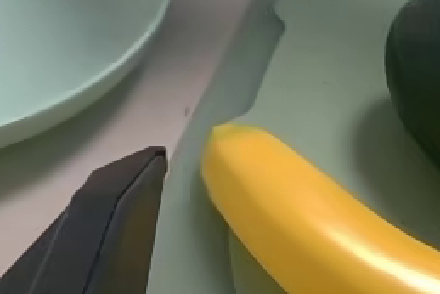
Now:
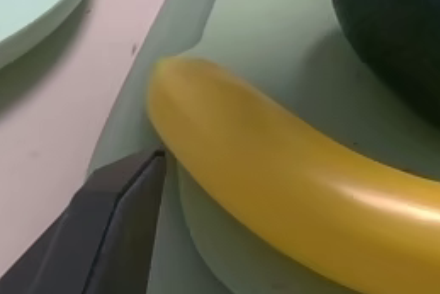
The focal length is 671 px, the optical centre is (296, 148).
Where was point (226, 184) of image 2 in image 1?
[280, 260]
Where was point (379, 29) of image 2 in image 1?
[433, 113]
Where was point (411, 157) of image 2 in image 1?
out of view
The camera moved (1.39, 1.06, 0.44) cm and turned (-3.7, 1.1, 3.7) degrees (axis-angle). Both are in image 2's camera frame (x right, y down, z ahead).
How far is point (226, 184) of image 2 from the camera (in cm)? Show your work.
In image 1: (280, 260)
Lens distortion: small
With the camera's turn undone = (280, 260) rotated by (3.7, -1.1, -3.7) degrees = (273, 217)
Shift in x = 273 − 226 = 47 px
Pixels from centre = 273 − 296 = -23 px
Depth = (focal length × move right − pixels from centre × move ahead) / shift = (671 × 1.39 − (-23) × 0.44) / 47 = (932.69 − (-10.12)) / 47 = 942.81 / 47 = 20.1 cm
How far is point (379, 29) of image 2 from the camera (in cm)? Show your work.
In image 1: (433, 113)
Lens distortion: small
With the camera's turn undone = (433, 113) rotated by (3.7, -1.1, -3.7) degrees = (416, 61)
Shift in x = 416 − 379 = 37 px
Pixels from centre = 416 − 296 = 120 px
Depth = (focal length × move right − pixels from centre × move ahead) / shift = (671 × 1.39 − 120 × 0.44) / 37 = (932.69 − 52.8) / 37 = 879.89 / 37 = 23.8 cm
